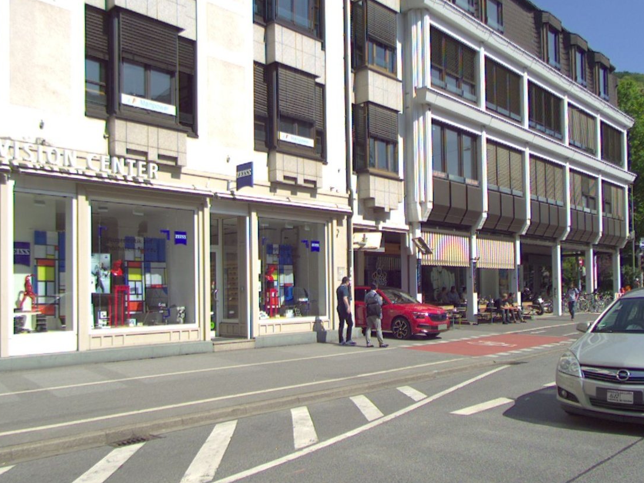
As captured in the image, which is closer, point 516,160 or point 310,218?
point 310,218

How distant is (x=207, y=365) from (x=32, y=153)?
515 centimetres

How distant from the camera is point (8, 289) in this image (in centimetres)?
1083

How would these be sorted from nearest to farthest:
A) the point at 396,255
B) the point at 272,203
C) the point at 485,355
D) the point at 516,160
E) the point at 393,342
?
the point at 485,355, the point at 272,203, the point at 393,342, the point at 396,255, the point at 516,160

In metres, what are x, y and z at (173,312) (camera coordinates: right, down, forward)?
(-3.73, 1.71, 14.29)

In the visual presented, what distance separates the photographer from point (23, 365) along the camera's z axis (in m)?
10.3

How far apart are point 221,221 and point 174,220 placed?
3141 millimetres

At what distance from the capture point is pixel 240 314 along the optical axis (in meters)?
14.8

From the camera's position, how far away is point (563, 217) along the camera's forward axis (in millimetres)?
29228

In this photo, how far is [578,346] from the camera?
6.86 meters

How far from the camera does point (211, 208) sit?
13971 millimetres

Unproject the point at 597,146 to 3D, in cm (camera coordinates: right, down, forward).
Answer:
(1517, -503, 3354)

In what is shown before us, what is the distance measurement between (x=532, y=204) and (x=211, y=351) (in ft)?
59.5

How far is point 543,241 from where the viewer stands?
28.7 metres

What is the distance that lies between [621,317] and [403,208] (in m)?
13.0

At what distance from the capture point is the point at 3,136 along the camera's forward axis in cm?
1063

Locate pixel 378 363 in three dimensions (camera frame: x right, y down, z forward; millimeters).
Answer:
(1153, 2391, 11861)

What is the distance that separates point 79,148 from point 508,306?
58.8ft

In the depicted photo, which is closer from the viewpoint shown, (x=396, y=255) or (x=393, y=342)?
(x=393, y=342)

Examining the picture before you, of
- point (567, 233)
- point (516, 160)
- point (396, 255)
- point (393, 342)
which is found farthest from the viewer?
point (567, 233)

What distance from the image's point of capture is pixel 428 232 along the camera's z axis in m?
21.5

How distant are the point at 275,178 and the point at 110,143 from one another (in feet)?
14.8

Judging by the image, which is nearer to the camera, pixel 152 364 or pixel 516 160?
pixel 152 364
